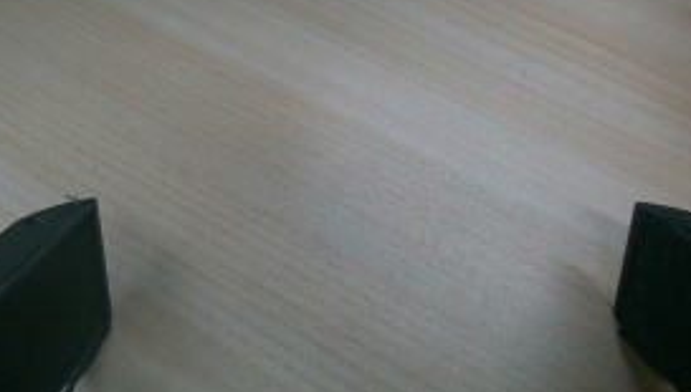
From this vantage point, how far off is the point at 203,355? Use cm.
=> 9.8 cm
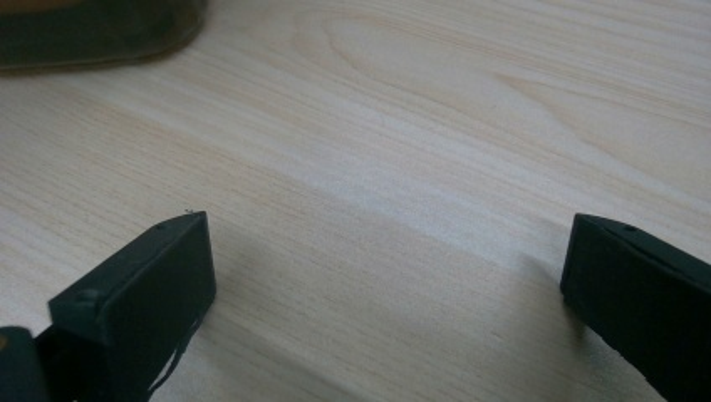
From this vantage point, how far off is the point at 570,163? Use cm.
=> 11.8 cm
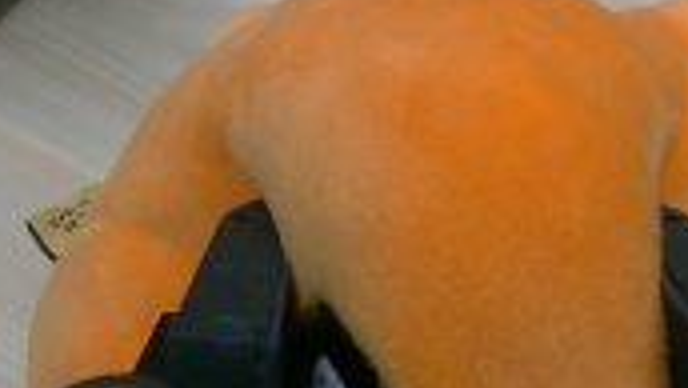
From this vantage point, how far off is the point at 318,238? Use cm.
=> 8.0 cm
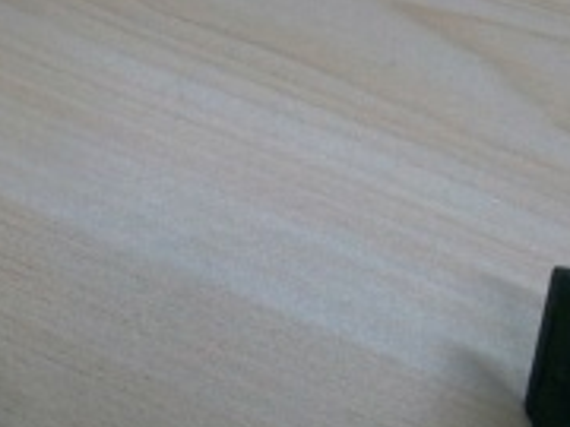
From this vantage point, how far off is the point at 235,68? Use cm.
=> 13.1 cm
